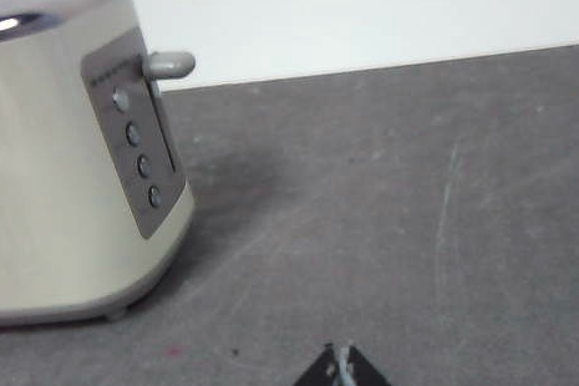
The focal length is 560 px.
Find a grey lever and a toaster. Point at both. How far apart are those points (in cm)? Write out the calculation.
Grey lever: at (163, 65), depth ≈ 34.2 cm
Toaster: at (64, 198), depth ≈ 30.3 cm
Gap in the image plane ≈ 9.4 cm
Depth gap = 34.2 - 30.3 = 3.9 cm
Total distance = √(gap in the image plane² + depth gap²) = √(9.4² + 3.9²) = 10.2 cm
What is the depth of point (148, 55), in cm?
34.9
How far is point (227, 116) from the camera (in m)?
0.66
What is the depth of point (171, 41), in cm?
74.3
